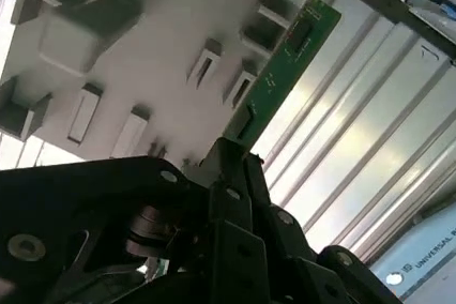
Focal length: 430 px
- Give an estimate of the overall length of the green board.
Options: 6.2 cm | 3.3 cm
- 6.2 cm
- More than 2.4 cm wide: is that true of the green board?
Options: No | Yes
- No
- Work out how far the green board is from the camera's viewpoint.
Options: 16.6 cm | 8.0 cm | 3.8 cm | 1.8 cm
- 16.6 cm
